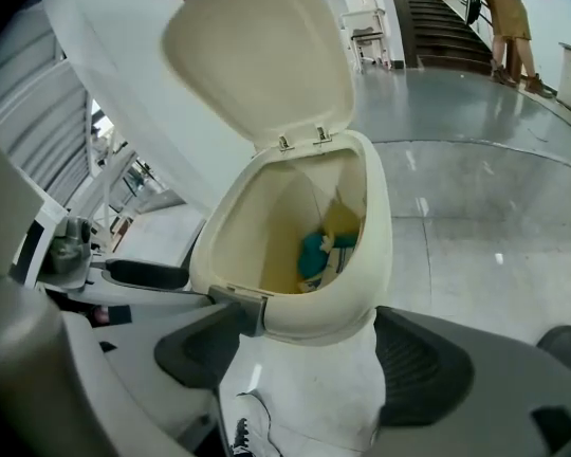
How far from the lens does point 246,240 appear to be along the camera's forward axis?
26.1 cm

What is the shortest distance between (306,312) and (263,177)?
0.788 feet

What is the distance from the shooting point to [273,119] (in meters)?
0.214

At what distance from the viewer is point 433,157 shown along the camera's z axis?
278 millimetres

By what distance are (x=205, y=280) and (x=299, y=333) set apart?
4.50 inches

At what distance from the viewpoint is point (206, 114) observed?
377 mm

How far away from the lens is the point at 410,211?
43.5 cm

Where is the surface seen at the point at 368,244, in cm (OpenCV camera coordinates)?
(6.2, 1.3, 10.9)

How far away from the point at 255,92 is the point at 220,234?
7.90 inches

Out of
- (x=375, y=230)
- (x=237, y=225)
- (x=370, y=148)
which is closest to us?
(x=375, y=230)

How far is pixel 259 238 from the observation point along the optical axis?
28.9 cm

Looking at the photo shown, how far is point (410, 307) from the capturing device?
0.318m

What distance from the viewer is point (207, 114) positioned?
0.379 meters

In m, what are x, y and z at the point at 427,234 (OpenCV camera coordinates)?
(0.448, 0.021, 0.391)

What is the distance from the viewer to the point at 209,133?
399 millimetres

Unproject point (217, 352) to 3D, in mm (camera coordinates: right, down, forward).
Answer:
(-36, 63, 67)

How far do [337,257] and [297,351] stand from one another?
1.006 feet

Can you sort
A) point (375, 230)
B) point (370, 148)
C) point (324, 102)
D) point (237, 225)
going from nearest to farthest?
1. point (375, 230)
2. point (370, 148)
3. point (324, 102)
4. point (237, 225)

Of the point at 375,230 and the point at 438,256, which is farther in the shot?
the point at 438,256

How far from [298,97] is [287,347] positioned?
58.8cm

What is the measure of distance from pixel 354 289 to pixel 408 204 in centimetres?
49.0

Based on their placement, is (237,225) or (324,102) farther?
(237,225)
